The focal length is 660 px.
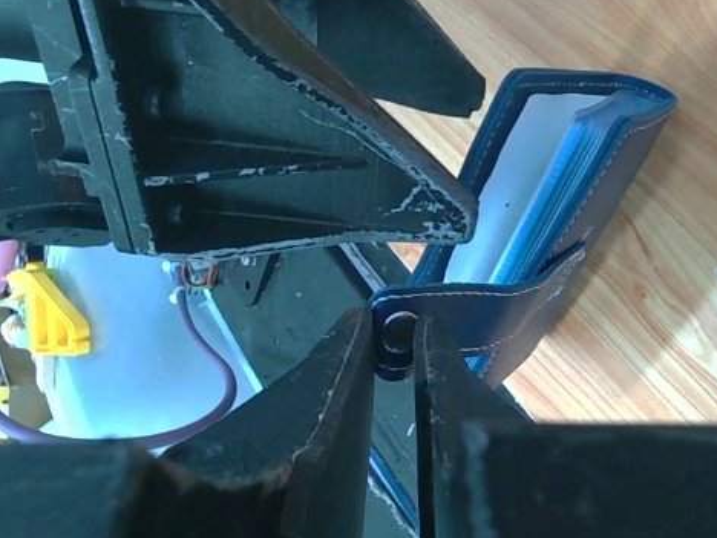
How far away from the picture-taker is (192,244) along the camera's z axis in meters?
0.166

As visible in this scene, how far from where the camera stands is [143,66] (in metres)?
0.131

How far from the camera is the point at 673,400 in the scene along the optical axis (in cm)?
21.3

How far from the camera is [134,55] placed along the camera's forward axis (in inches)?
5.06

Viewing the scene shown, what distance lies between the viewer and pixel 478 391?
97 mm

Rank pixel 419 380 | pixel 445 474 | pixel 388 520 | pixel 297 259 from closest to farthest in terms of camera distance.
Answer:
pixel 445 474
pixel 419 380
pixel 388 520
pixel 297 259

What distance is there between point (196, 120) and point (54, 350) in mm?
691

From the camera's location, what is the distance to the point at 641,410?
0.731 feet

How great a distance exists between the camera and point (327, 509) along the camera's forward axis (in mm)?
81

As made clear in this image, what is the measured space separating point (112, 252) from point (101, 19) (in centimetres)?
56.5

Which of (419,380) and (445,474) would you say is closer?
(445,474)

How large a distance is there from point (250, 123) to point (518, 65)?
14.1 cm

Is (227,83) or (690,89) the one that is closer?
(227,83)

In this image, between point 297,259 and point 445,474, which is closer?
point 445,474

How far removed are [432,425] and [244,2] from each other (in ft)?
0.295

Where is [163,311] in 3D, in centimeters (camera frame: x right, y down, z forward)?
(-16.0, 3.5, 56.5)

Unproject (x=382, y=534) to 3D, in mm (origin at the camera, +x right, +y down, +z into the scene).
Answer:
(13, 137, 346)

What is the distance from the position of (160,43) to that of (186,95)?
0.044 feet

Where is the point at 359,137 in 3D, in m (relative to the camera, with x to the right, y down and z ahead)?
(0.000, -0.030, 0.149)

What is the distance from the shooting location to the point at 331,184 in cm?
15.9

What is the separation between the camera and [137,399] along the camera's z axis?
25.03 inches

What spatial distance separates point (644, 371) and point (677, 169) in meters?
0.070

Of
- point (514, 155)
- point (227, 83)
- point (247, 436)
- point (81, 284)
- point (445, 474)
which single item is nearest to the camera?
point (445, 474)
